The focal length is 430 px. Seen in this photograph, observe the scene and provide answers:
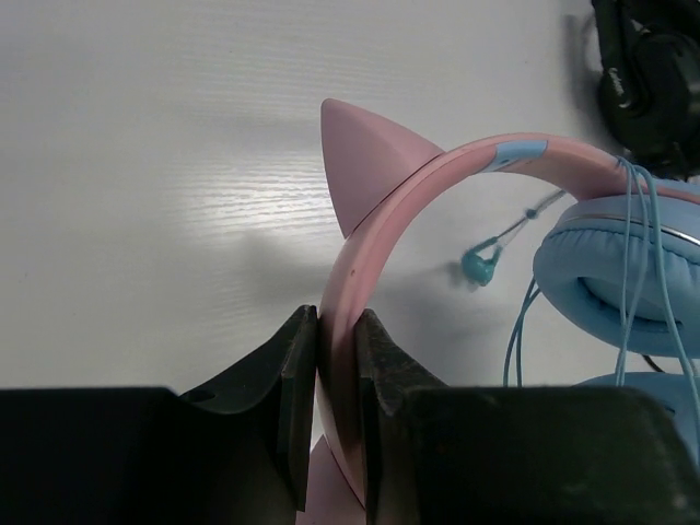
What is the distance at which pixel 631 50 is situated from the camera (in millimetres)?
325

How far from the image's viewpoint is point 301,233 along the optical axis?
0.249 metres

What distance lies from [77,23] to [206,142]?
85 millimetres

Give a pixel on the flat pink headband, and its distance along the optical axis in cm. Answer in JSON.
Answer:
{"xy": [438, 164], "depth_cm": 14.3}

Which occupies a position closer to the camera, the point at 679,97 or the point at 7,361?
the point at 7,361

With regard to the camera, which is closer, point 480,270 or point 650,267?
point 650,267

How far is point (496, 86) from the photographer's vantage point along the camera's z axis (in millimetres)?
325

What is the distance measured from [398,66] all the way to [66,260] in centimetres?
23.4

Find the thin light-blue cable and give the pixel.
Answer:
(645, 241)

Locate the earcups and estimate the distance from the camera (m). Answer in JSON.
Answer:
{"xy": [618, 257], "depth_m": 0.159}

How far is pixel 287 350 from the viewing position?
0.102 meters

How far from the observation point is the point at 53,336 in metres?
0.195

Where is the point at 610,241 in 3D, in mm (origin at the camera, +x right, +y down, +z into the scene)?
(97, -10, 160)

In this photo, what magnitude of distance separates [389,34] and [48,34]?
7.88 inches

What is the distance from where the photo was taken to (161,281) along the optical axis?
216 mm

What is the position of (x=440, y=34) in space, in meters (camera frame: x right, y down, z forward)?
(0.064, -0.171, 0.311)

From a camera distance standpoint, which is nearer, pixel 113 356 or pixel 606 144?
pixel 113 356

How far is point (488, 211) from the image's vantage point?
0.305 meters

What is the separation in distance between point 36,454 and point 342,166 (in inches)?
5.19

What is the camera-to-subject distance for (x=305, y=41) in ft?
0.876
